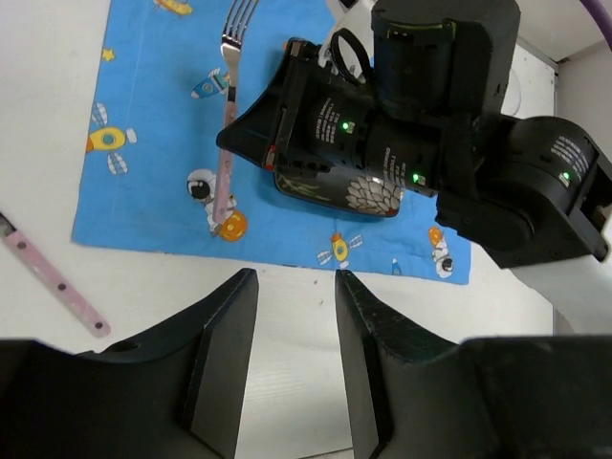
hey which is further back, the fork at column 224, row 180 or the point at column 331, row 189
the point at column 331, row 189
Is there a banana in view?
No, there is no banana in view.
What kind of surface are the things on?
They are on a white surface, partly covered by a blue mat with a space-themed print.
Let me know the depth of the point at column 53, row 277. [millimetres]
315 millimetres
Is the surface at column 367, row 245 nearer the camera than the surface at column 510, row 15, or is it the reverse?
the surface at column 510, row 15
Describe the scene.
A black robot arm with small green lights reaches over a blue space-themed mat on a white surface, with a fork with a pink handle at its gripper. A dark object with a pale floral pattern sits on the mat behind the arm, and another pink handle lies off to the left. Two dark gripper fingers show at the bottom of the view.
